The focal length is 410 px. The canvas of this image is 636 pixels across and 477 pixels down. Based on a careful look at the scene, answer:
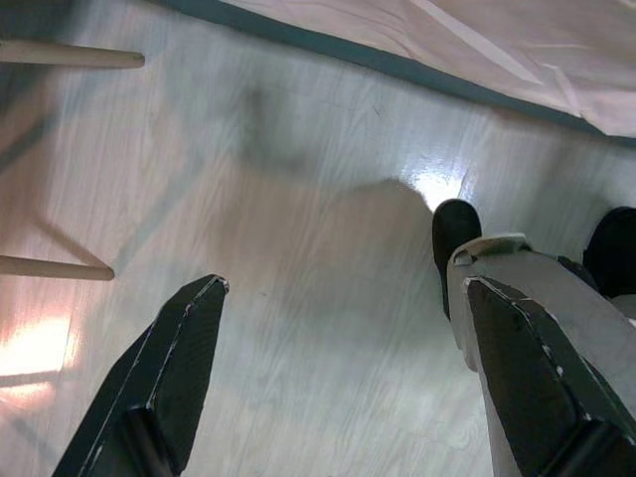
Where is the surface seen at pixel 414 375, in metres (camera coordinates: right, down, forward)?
(0.151, 0.222, 0.653)

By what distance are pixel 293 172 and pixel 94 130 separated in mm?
344

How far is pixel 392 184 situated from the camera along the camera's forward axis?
24.13 inches

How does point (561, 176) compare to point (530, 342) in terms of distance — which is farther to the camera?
point (561, 176)

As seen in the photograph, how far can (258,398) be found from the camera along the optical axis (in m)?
0.700

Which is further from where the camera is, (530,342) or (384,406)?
(384,406)

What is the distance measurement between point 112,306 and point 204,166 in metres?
0.301

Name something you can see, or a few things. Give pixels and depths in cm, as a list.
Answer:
- floor [297,198]: 63.6 cm

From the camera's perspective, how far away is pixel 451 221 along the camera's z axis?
23.33 inches

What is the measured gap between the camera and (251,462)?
717 millimetres

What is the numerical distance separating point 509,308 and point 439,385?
618 millimetres

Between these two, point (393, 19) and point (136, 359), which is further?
point (393, 19)

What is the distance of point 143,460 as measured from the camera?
7.3cm

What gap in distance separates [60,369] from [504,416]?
0.868 m

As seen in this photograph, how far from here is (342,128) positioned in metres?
0.609

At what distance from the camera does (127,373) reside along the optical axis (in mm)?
72

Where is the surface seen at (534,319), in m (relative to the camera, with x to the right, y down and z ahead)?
(0.044, 0.017, 0.084)

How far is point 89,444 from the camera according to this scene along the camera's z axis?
0.062m
